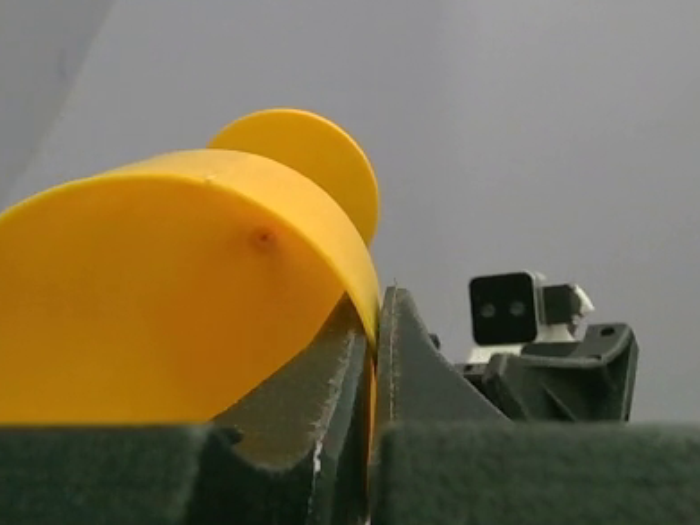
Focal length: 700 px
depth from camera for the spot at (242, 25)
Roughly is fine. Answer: 76 cm
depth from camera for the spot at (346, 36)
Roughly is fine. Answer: 72 cm
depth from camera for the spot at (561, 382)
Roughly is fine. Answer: 28 cm
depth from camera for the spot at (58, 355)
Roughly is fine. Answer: 14 cm
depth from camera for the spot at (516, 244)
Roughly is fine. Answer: 69 cm
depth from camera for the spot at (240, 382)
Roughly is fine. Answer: 15 cm
